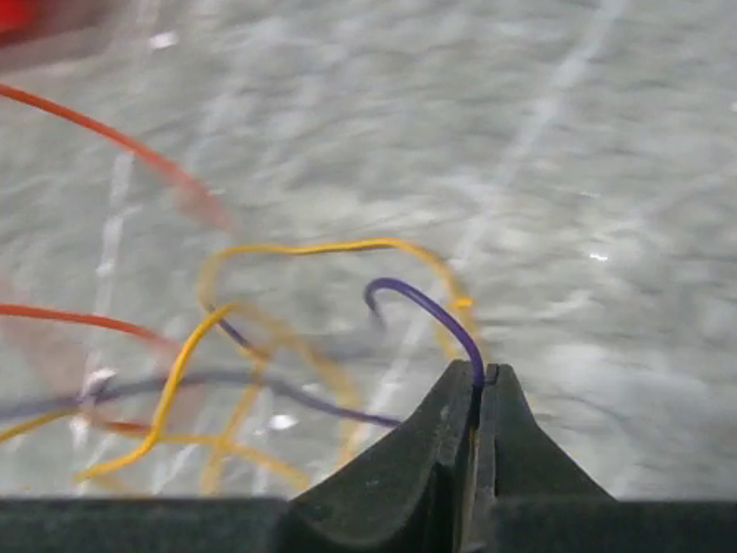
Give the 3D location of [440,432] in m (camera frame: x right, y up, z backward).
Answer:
(0.010, -0.022, -0.101)

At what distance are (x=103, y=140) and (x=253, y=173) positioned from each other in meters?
0.069

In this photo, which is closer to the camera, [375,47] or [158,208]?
[375,47]

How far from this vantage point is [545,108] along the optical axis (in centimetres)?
20.6

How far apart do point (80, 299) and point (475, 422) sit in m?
0.221

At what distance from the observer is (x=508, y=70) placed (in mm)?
212

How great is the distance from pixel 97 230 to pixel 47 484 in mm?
98

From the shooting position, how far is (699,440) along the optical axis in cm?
18.0

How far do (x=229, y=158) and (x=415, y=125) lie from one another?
70 mm

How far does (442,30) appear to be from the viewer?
0.223 meters

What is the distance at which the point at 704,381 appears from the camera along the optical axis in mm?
180

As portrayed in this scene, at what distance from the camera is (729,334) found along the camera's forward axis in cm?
17.8

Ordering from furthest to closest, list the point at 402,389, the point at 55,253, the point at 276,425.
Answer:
the point at 55,253, the point at 276,425, the point at 402,389

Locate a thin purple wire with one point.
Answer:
(430,309)

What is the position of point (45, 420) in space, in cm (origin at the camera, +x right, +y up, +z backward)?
(-11.9, -5.5, -29.7)

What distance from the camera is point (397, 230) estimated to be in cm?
22.8

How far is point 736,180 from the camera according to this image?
178 mm

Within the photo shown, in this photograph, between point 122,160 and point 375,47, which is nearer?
point 375,47
